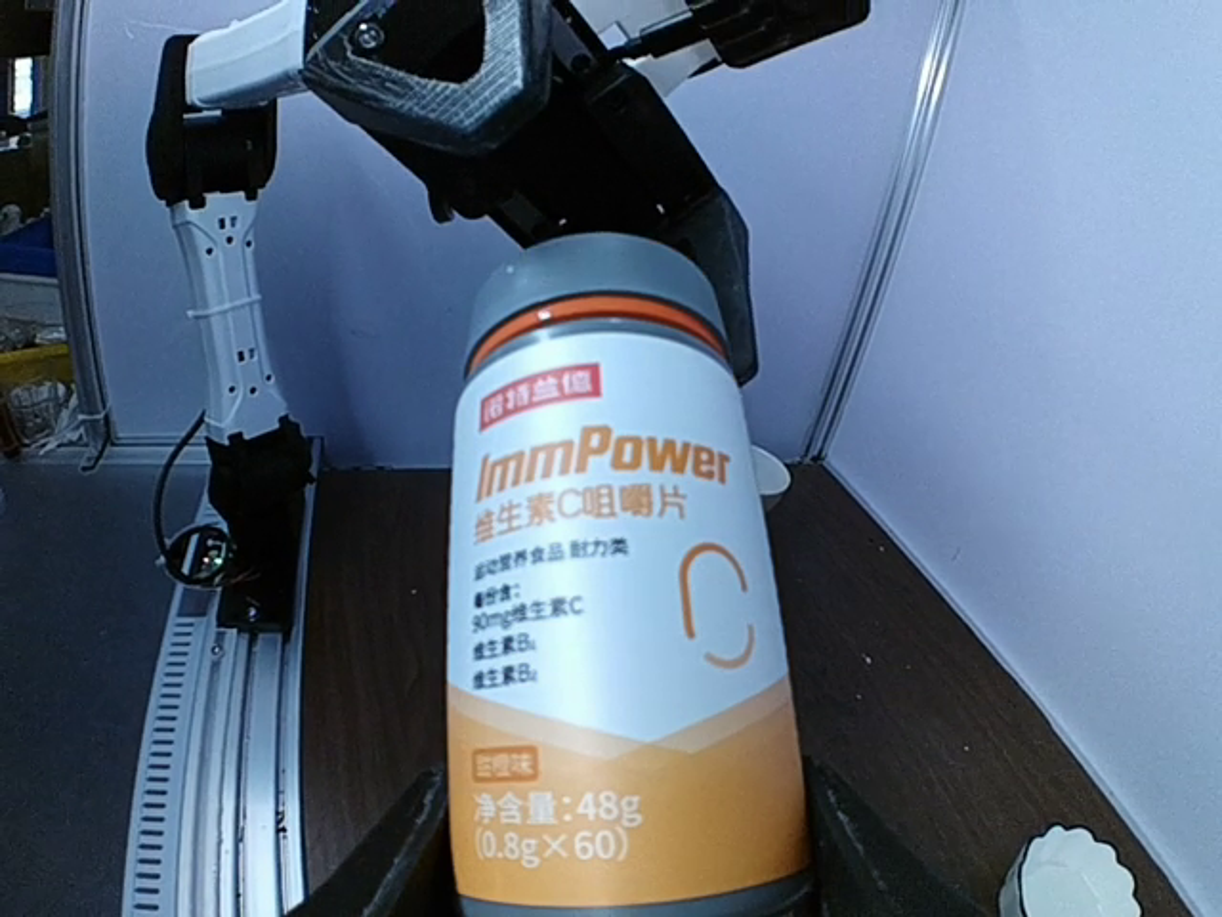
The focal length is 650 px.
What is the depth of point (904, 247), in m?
0.819
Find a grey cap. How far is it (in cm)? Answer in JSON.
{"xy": [596, 262], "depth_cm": 10.4}
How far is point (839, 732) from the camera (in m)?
0.518
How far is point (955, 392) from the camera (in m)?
0.741
